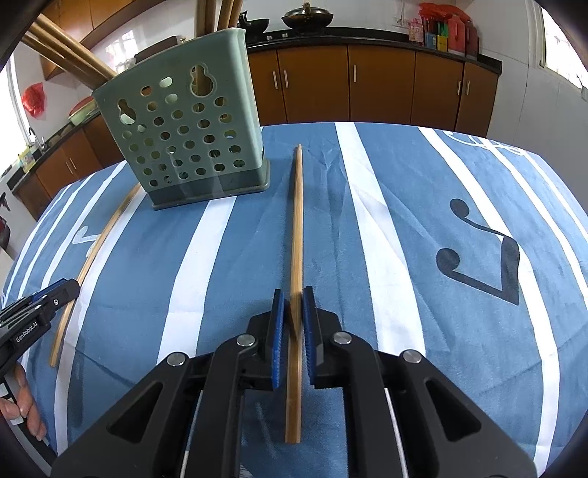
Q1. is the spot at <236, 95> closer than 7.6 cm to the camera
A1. No

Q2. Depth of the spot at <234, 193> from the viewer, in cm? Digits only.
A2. 20.2

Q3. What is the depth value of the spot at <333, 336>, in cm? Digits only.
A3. 7.9

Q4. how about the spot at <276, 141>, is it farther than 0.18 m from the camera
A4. Yes

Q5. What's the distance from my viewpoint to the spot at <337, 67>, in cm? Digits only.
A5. 96.1

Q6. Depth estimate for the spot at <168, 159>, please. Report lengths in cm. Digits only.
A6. 16.9

